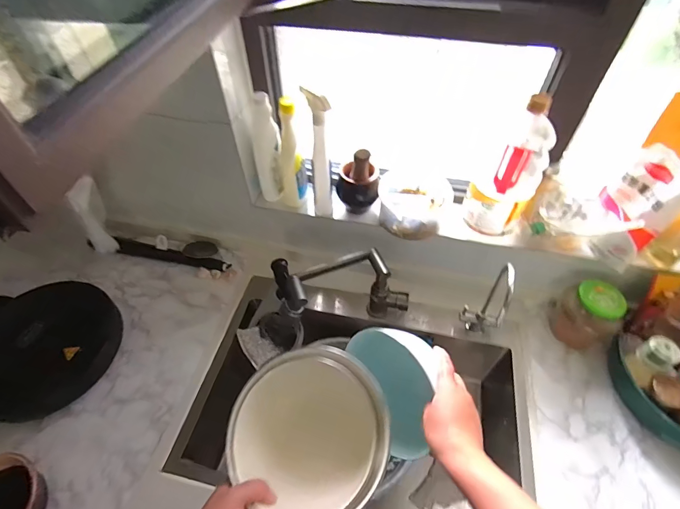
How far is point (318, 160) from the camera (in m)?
0.734
